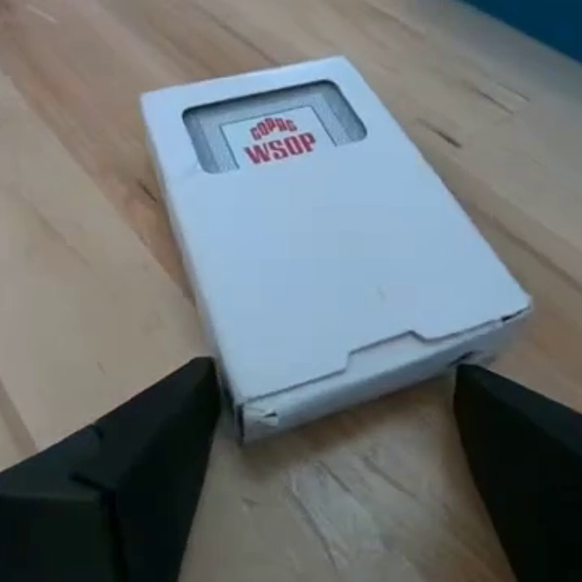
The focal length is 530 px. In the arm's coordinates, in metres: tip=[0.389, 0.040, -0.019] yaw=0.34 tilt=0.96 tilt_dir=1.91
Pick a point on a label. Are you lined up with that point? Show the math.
Label: pixel (270, 138)
Where the gripper would land if it went straight down: (337, 383)
Error right in the picture ≈ -0.014 m
Error up in the picture ≈ 0.053 m
Picture right, in the arm's axes = (cos(yaw), sin(yaw)) = (cos(0.34), sin(0.34)) = (0.943, 0.333)
Picture up, in the arm's axes = (-sin(yaw), cos(yaw)) = (-0.333, 0.943)
Move = error right × picture right + error up × picture up = -0.014 × (0.943, 0.333) + 0.053 × (-0.333, 0.943) = (-0.031, 0.045) m
New position = tip + move = (0.389, 0.040) + (-0.031, 0.045) = (0.358, 0.085) m
Length of the move = √((-0.031)² + 0.045²) = 0.055 m
Lined up (within 0.02 m)? 0.055 ≥ 0.02, so no
